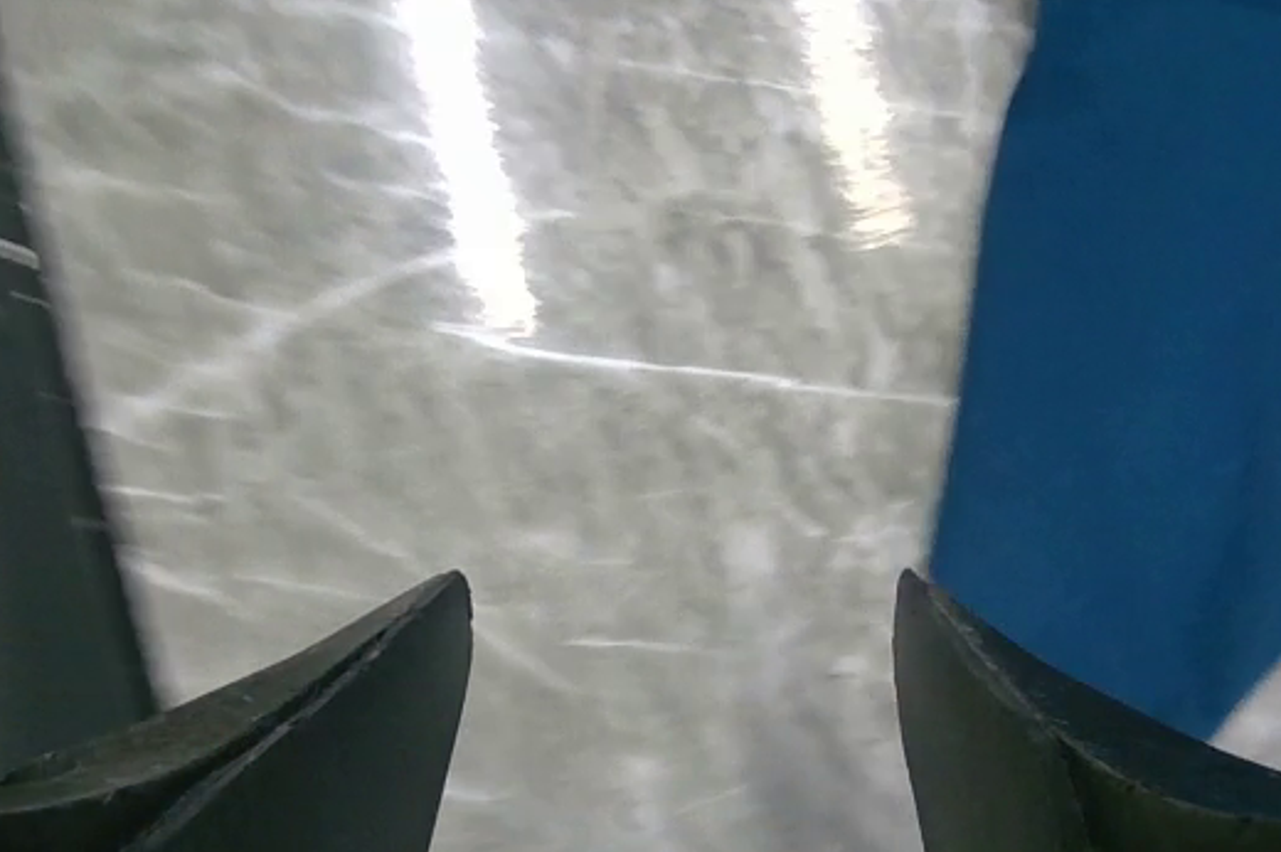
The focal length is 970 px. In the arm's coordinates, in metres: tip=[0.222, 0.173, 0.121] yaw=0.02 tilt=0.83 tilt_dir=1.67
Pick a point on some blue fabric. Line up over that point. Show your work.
Blue fabric: at (1220, 380)
Spot straight below the gripper: (731, 528)
Gap right in the image ≈ 0.123 m
Gap up in the image ≈ 0.040 m
Image right, in the arm's axes = (cos(yaw), sin(yaw)) = (cos(0.02), sin(0.02)) = (1.000, 0.020)
Image up, in the arm's axes = (-sin(yaw), cos(yaw)) = (-0.020, 1.000)
Move = gap right × image right + gap up × image up = 0.123 × (1.000, 0.020) + 0.040 × (-0.020, 1.000) = (0.122, 0.042) m
New position = tip + move = (0.222, 0.173) + (0.122, 0.042) = (0.344, 0.215) m
Distance to move = √(0.122² + 0.042²) = 0.129 m
Lined up before moving (within 0.02 m)? 0.129 ≥ 0.02, so no
